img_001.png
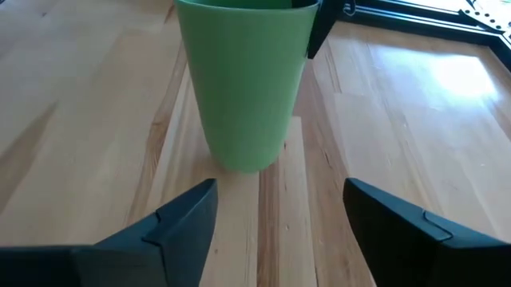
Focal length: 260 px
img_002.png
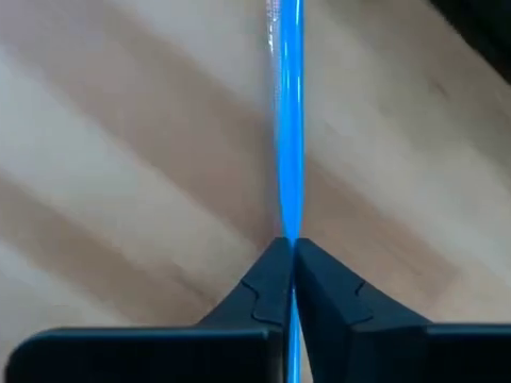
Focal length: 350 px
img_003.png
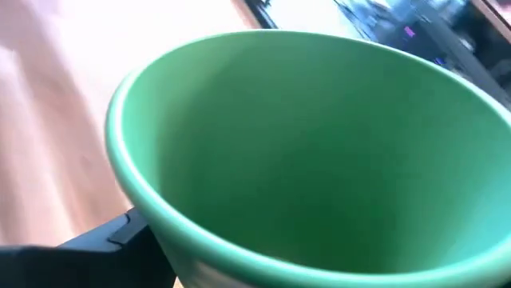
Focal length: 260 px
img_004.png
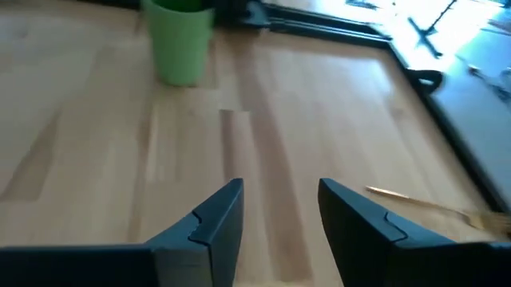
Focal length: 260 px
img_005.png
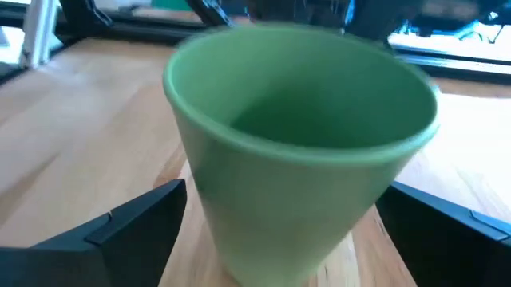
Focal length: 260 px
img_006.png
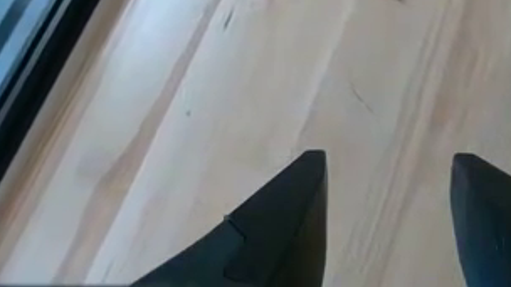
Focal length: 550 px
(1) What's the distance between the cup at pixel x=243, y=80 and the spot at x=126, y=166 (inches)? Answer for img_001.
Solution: Approx. 5.3 in
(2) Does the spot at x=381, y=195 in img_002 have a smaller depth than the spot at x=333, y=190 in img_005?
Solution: Nope
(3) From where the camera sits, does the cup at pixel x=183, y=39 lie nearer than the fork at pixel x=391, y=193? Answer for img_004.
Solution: Yep
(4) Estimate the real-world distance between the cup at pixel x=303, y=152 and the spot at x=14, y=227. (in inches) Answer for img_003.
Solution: Approx. 9.5 in
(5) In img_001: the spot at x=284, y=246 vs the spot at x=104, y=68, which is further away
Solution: The spot at x=104, y=68
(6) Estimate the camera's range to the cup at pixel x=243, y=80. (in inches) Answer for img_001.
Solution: Approx. 5.9 in
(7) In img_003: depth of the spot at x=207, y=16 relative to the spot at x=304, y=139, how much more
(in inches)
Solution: Approx. 12.7 in
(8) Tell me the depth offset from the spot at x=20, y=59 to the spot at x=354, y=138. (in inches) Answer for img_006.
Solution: Approx. -4.3 in
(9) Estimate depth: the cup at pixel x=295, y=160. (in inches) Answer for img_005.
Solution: Approx. 2.2 in
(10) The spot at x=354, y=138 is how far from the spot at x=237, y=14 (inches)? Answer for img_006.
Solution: Approx. 4.5 in
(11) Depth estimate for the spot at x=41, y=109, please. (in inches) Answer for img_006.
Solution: Approx. 15.1 in
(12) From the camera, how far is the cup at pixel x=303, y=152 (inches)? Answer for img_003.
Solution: Approx. 4.5 in
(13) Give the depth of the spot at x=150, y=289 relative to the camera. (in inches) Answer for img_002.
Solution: Approx. 4.4 in
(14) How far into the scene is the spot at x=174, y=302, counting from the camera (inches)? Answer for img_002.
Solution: Approx. 4.5 in
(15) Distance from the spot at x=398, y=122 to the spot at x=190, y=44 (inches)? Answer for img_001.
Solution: Approx. 10.1 in
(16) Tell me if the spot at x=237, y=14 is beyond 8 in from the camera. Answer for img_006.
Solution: Yep
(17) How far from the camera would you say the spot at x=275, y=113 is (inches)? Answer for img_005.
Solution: Approx. 5.3 in
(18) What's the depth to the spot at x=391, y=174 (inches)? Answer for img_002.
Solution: Approx. 4.7 in
